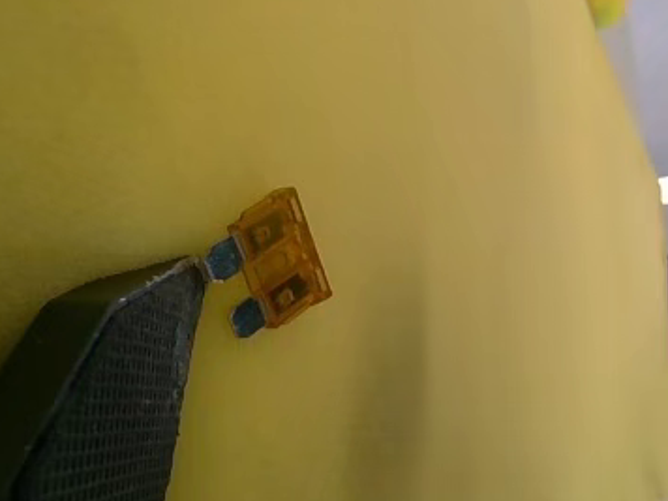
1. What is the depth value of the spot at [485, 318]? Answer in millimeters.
204 millimeters
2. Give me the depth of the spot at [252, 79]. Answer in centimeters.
12.2 centimeters
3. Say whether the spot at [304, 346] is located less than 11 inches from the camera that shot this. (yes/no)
Yes
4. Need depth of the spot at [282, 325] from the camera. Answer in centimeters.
11.6 centimeters
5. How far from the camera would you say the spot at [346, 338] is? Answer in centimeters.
13.3 centimeters
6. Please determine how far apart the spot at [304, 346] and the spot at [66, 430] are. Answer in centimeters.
6.1 centimeters
